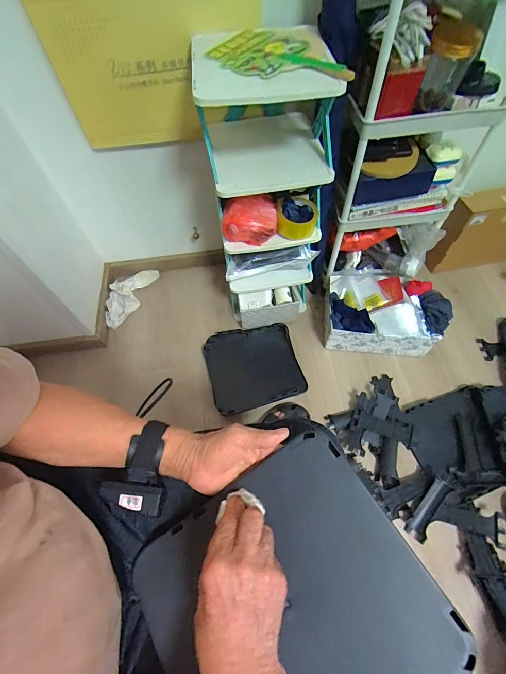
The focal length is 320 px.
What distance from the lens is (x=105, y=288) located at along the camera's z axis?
1.064 m

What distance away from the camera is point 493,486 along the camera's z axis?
2.399 feet

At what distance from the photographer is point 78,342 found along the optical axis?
952mm

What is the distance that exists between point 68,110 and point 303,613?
97.3 centimetres

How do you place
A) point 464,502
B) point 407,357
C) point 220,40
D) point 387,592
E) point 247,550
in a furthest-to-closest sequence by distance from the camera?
point 407,357
point 464,502
point 220,40
point 387,592
point 247,550

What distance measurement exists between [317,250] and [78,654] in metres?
0.856

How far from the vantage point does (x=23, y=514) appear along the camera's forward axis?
10.33 inches

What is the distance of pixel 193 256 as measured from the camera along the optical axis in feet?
3.616

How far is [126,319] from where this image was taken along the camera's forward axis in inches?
40.52

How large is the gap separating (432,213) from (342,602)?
851 millimetres

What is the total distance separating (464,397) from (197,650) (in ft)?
2.844

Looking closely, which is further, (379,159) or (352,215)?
(352,215)

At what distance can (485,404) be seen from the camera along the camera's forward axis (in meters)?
0.834

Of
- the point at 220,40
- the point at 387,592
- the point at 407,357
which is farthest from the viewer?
the point at 407,357

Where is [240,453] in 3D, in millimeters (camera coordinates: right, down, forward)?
(-13, 127, 345)

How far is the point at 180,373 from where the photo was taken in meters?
0.940

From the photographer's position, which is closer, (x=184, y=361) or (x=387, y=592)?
(x=387, y=592)

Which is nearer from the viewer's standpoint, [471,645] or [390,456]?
[471,645]

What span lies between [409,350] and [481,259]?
0.435 meters

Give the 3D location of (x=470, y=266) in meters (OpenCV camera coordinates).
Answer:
(0.725, -0.234, 1.053)

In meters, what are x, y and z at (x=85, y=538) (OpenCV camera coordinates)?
(-0.156, 0.188, 0.295)

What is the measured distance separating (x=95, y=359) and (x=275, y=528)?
32.25 inches

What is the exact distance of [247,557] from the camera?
10.40 inches
